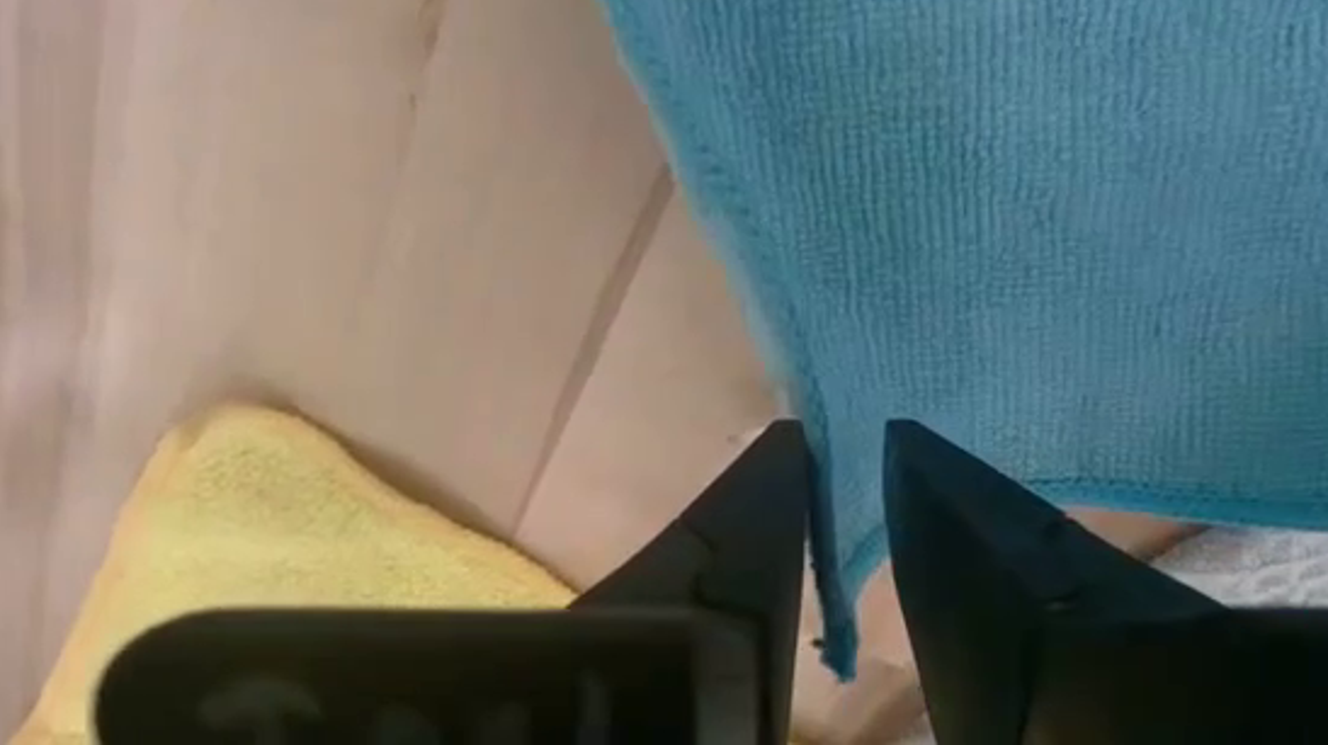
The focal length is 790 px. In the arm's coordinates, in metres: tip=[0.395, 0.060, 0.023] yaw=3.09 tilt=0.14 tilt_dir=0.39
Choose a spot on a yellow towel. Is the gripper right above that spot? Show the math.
Yellow towel: pixel (260, 525)
Spot straight below the gripper: (850, 363)
Error right in the image ≈ -0.123 m
Error up in the image ≈ -0.047 m
Image right, in the arm's axes = (cos(yaw), sin(yaw)) = (cos(3.09), sin(3.09)) = (-0.999, 0.052)
Image up, in the arm's axes = (-sin(yaw), cos(yaw)) = (-0.052, -0.999)
Move = error right × image right + error up × image up = -0.123 × (-0.999, 0.052) + (-0.047) × (-0.052, -0.999) = (0.125, 0.041) m
New position = tip + move = (0.395, 0.060) + (0.125, 0.041) = (0.520, 0.101) m
Length of the move = √(0.125² + 0.041²) = 0.132 m
Lined up (within 0.02 m)? 0.132 ≥ 0.02, so no
